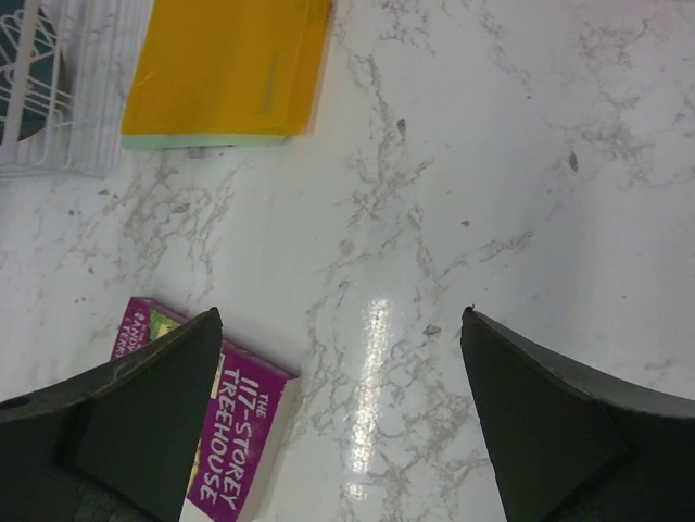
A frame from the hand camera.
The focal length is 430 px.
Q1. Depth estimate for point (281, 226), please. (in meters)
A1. Roughly 0.377 meters.

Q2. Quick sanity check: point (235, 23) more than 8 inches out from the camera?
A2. Yes.

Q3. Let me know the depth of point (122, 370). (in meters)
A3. 0.093 meters, roughly.

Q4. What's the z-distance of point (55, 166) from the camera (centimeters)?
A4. Approximately 53.5 centimeters.

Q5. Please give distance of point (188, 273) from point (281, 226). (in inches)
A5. It comes to 4.5 inches.

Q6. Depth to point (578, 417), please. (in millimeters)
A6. Point (578, 417) sits about 75 millimeters away.

